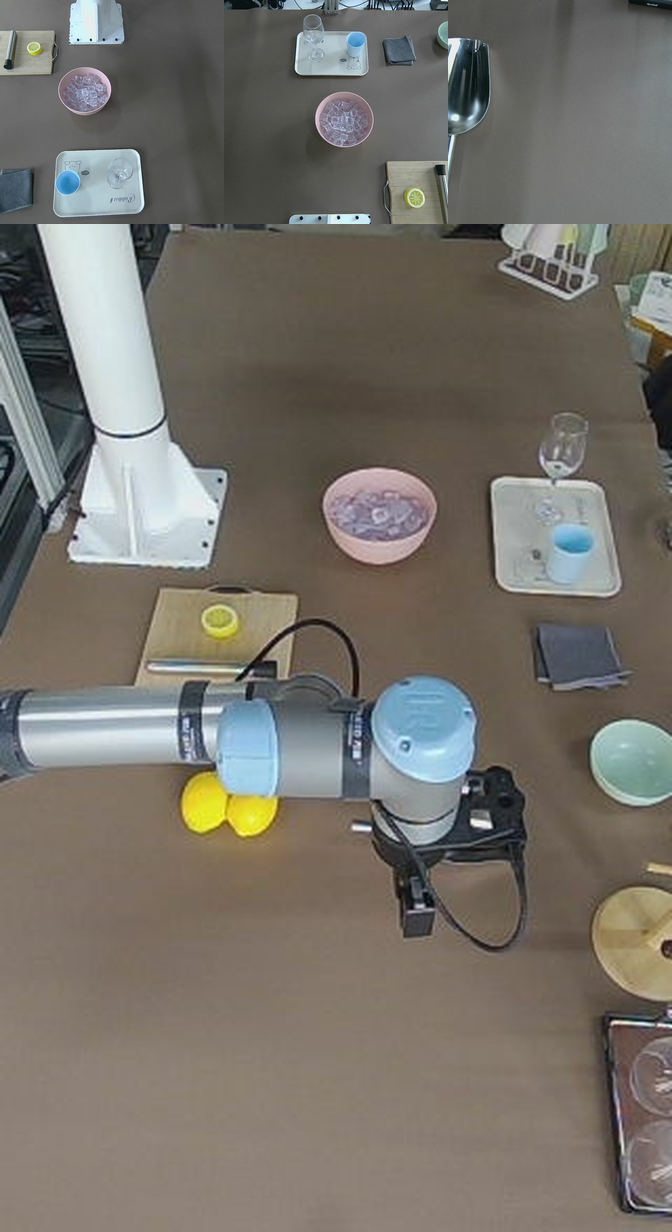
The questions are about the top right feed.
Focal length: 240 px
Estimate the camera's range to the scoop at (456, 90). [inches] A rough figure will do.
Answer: 13 in
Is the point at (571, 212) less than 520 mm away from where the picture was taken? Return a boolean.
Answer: True
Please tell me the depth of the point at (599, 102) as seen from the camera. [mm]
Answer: 361 mm
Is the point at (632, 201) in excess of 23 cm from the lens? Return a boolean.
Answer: True
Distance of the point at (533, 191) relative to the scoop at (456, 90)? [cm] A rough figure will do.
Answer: 19 cm
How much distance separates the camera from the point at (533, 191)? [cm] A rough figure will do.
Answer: 36 cm
